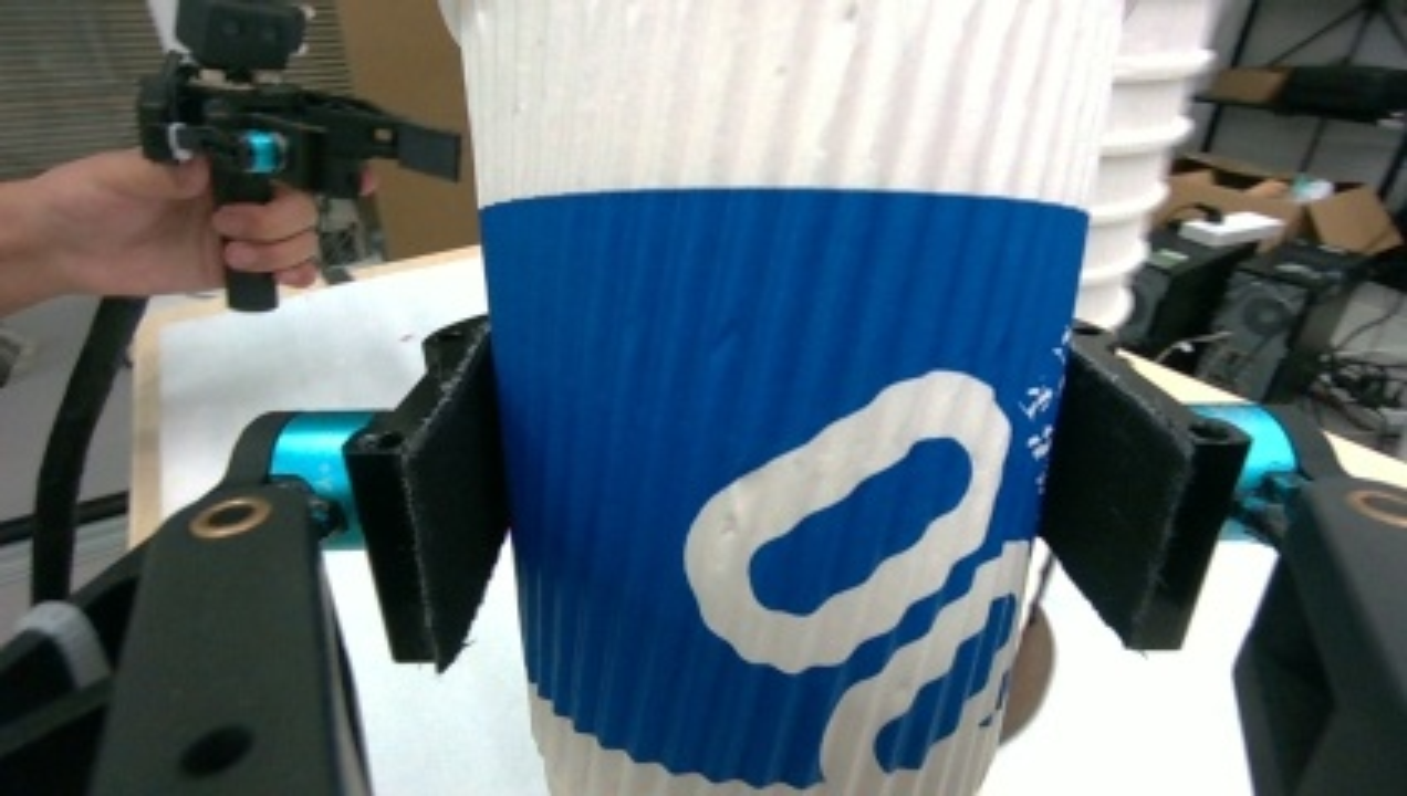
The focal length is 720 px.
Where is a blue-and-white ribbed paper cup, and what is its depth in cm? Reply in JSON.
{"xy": [788, 174], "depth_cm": 5.9}
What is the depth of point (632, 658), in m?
0.076
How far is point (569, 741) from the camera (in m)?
0.085
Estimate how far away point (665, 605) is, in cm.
7.3
